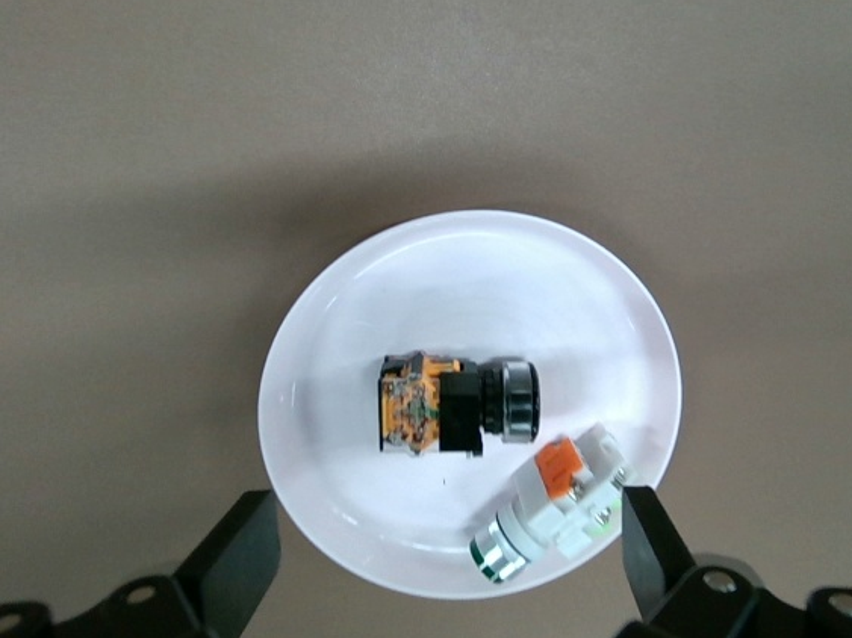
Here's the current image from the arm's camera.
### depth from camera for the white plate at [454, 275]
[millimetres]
256 millimetres

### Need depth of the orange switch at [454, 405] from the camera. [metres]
0.245 metres

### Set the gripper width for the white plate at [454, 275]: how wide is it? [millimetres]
189 millimetres

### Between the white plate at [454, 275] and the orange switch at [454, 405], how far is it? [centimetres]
5.6 centimetres

